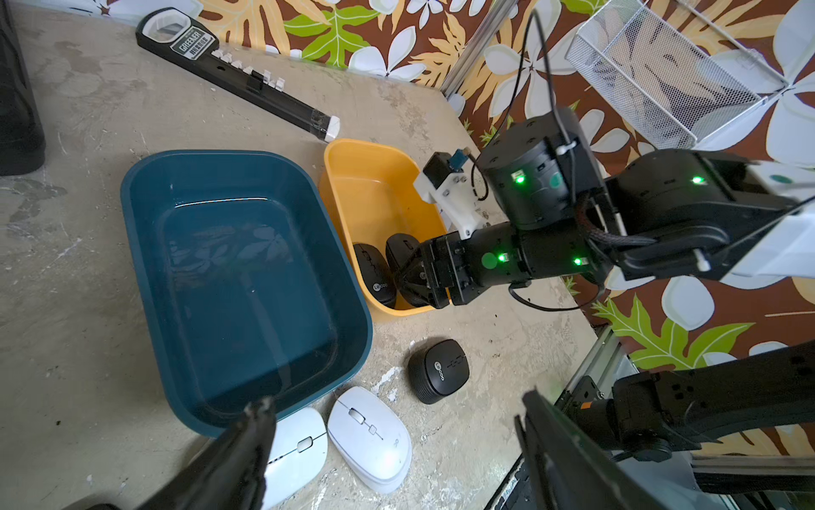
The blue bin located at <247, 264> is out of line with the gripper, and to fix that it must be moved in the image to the right.
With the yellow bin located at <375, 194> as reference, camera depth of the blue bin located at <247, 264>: closer.
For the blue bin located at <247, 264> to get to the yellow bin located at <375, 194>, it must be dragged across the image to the right.
